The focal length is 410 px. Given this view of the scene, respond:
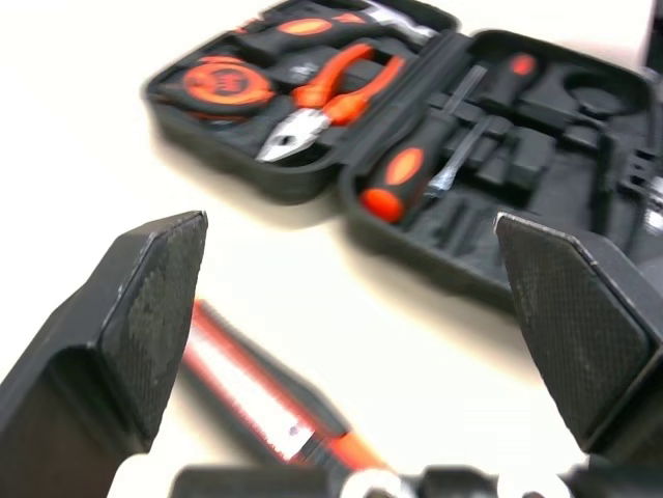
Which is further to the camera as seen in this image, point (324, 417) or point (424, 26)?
point (424, 26)

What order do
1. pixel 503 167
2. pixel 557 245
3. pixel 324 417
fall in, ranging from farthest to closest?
pixel 503 167 > pixel 324 417 > pixel 557 245

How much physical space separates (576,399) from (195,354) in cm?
14.9

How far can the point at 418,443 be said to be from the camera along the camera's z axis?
16.2 centimetres

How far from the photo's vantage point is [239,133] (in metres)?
0.258

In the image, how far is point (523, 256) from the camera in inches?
3.47

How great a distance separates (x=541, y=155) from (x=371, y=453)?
0.195m

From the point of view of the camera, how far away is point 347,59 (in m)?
0.290

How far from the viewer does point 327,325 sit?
19.8cm

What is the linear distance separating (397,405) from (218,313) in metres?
0.091

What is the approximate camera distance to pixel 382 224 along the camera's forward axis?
0.204 metres

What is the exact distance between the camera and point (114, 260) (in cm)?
6.6

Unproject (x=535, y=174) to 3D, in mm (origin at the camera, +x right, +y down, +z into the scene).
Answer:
(117, -43, 235)

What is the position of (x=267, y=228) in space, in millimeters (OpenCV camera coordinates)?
(-38, -11, 238)

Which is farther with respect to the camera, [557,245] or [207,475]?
[557,245]

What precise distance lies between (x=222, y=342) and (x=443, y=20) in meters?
0.315

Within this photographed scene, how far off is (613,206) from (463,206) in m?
0.079

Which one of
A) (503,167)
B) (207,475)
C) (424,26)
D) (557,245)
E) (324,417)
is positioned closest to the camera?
(207,475)

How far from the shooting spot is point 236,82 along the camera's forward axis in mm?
272

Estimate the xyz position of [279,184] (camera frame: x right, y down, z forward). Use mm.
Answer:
(-31, -37, 234)

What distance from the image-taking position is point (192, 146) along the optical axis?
0.886 ft

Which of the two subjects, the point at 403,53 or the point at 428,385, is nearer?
the point at 428,385

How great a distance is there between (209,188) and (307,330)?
0.119 meters
